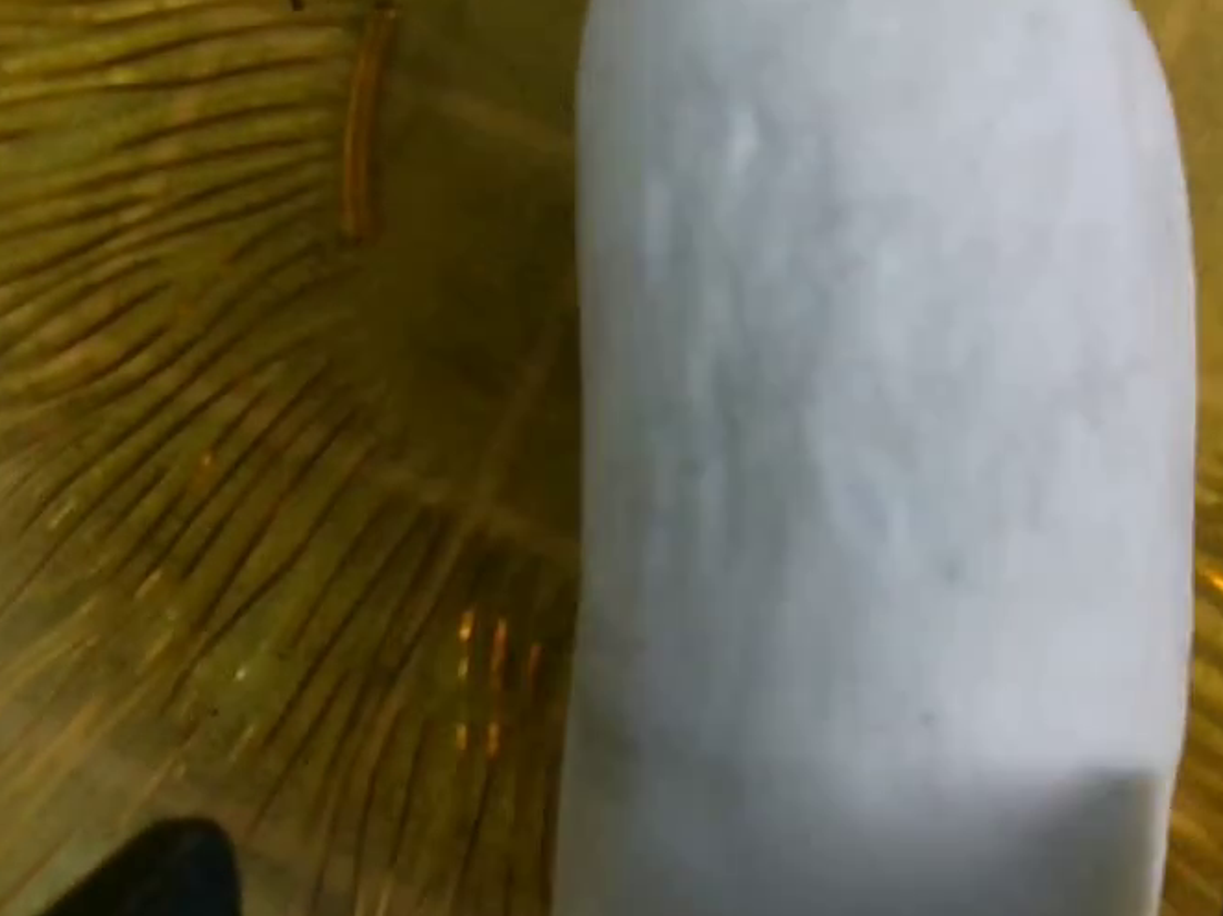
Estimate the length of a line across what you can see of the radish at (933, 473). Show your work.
True size ≈ 4.8 cm
Endpoints: (585, 463), (1194, 481)
Size in pixels = √((1194 − 585)² + (481 − 463)²) = 609 px
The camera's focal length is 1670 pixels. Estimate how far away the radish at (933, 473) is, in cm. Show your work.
Distance from the camera = focal length × true size ÷ size in pixels = 1670 × 4.8 ÷ 609 = 13.2 cm
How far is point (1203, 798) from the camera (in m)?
0.165
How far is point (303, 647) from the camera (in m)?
0.174
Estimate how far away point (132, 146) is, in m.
0.182
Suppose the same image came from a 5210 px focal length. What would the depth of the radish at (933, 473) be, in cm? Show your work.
Distance from the camera = focal length × true size ÷ size in pixels = 5210 × 4.8 ÷ 609 = 41.1 cm
